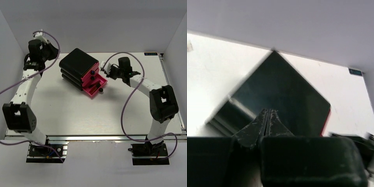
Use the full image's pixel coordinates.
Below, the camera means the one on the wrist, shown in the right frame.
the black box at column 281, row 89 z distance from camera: 30.2 centimetres
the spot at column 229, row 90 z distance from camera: 43.7 centimetres
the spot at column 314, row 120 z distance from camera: 32.1 centimetres
